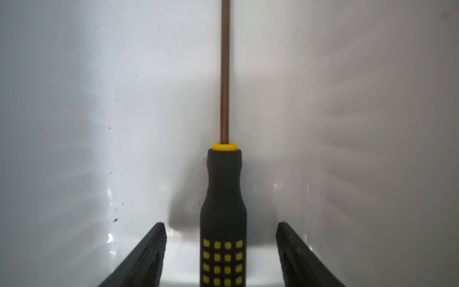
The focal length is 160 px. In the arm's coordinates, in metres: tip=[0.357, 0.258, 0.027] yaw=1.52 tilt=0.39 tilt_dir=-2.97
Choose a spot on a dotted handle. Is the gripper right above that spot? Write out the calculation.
Dotted handle: pixel (223, 188)
Where the gripper would land: (223, 231)
Error right in the image ≈ 0.002 m
Error up in the image ≈ 0.027 m
Image right, in the arm's axes = (cos(yaw), sin(yaw)) = (cos(1.52), sin(1.52)) = (0.051, 0.999)
Image up, in the arm's axes = (-sin(yaw), cos(yaw)) = (-0.999, 0.051)
Move = error right · image right + error up · image up = 0.002 · (0.051, 0.999) + 0.027 · (-0.999, 0.051) = (-0.027, 0.003) m
Goal = tip + move = (0.357, 0.258) + (-0.027, 0.003) = (0.330, 0.261) m
Distance to move = √((-0.027)² + 0.003²) = 0.027 m
Lined up (within 0.02 m)? 0.027 ≥ 0.02, so no
